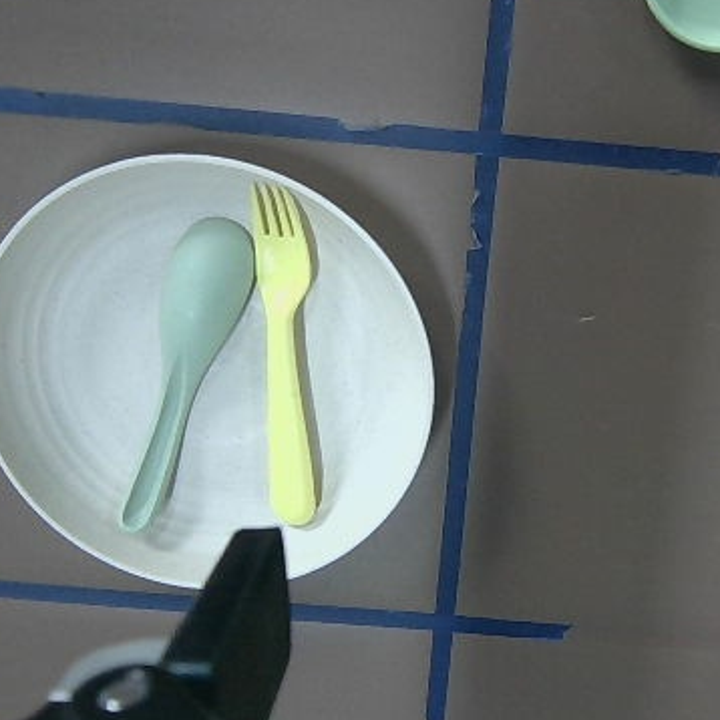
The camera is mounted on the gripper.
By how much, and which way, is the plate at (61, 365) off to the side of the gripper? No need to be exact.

212 mm left

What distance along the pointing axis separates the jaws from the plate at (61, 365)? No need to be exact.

about 253 mm

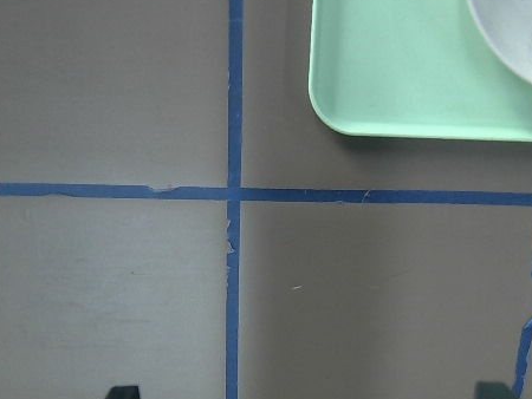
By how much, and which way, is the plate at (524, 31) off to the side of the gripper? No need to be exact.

162 mm right

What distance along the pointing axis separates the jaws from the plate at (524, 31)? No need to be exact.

about 264 mm

